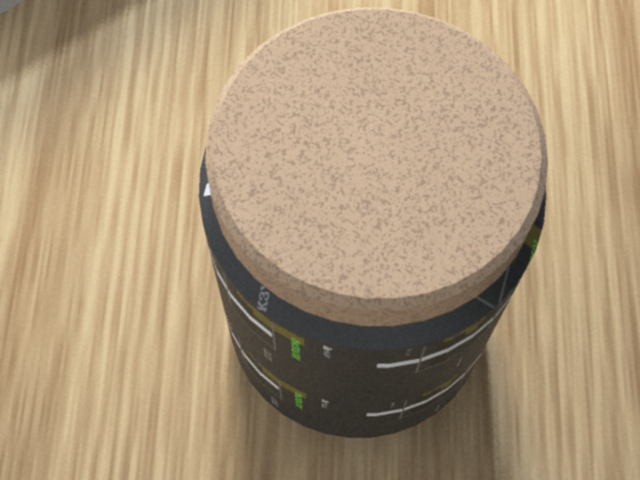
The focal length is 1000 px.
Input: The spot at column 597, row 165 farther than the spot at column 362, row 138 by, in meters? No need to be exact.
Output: 0.14 meters
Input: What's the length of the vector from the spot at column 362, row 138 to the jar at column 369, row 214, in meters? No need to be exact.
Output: 0.02 meters
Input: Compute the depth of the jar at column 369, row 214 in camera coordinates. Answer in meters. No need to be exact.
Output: 0.23 meters
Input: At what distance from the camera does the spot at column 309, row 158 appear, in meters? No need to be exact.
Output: 0.23 meters
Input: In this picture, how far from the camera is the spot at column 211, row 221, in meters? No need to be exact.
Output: 0.24 meters
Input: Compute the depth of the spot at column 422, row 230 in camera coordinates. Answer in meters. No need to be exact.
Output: 0.22 meters
